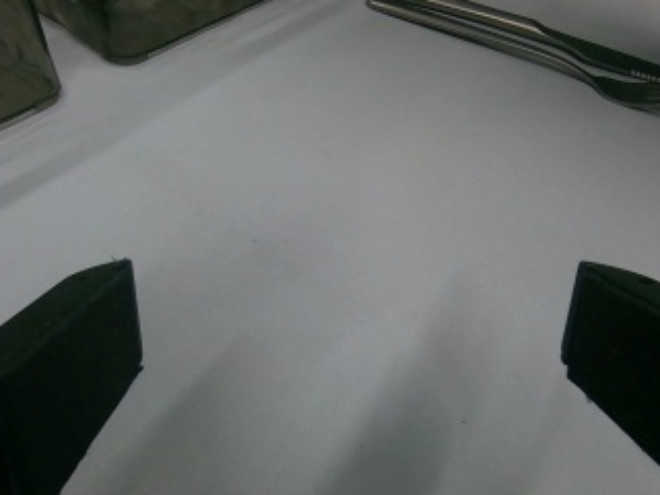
Q1. Of the two, pixel (349, 343) and pixel (15, 93), which is closest to the camera?
A1. pixel (349, 343)

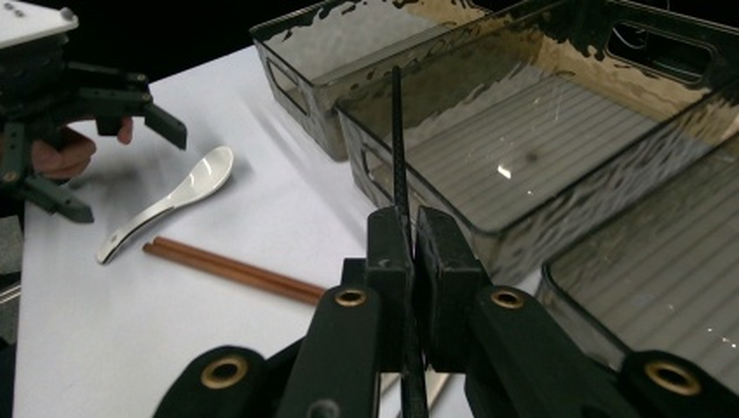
Q2. Of the two, pixel (269, 202) and pixel (598, 326), which is closest to the camera?
A2. pixel (598, 326)

